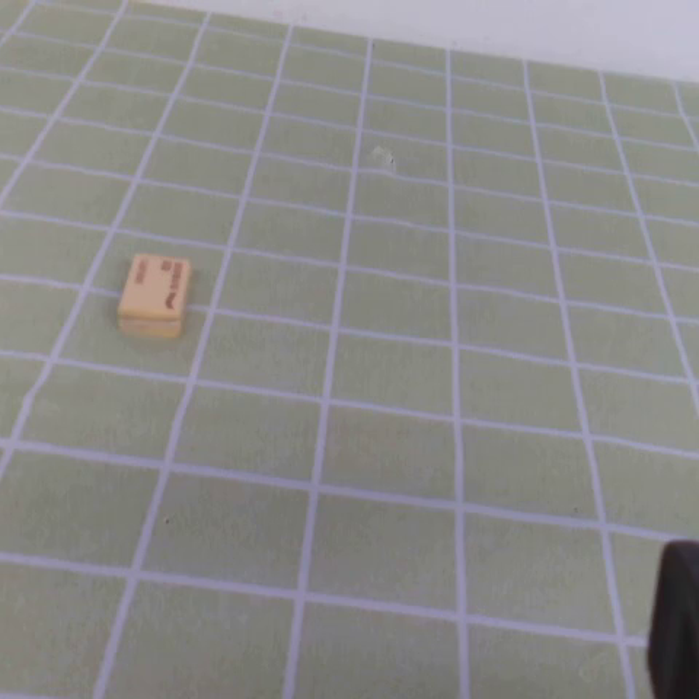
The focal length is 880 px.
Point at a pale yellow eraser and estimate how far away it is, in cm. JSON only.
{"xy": [150, 309], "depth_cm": 32.4}
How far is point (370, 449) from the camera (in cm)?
30.8
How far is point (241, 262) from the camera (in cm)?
37.1
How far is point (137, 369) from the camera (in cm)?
31.7
